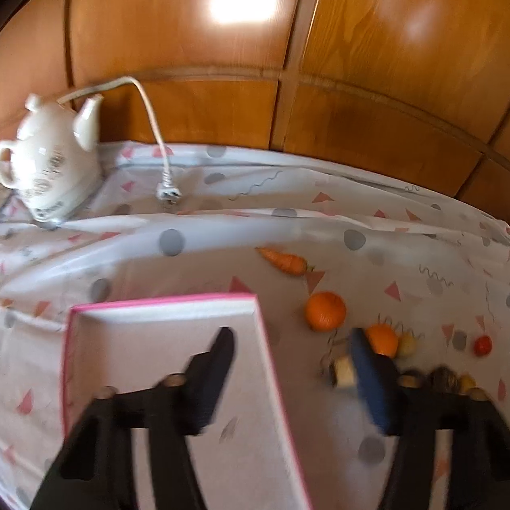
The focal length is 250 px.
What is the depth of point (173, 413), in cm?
6.1
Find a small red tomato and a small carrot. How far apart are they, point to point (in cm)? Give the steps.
Small red tomato: pixel (483, 347), depth ≈ 24.7 cm
Small carrot: pixel (288, 263), depth ≈ 26.7 cm
Offset in the image plane ≈ 28.4 cm
Depth offset = 26.7 - 24.7 = 2.0 cm
Total distance = √(offset in the image plane² + depth offset²) = √(28.4² + 2.0²) = 28.5 cm
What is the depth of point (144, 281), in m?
0.23
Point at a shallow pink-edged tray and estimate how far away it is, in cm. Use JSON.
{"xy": [124, 345], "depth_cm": 18.3}
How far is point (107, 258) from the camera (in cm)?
22.5
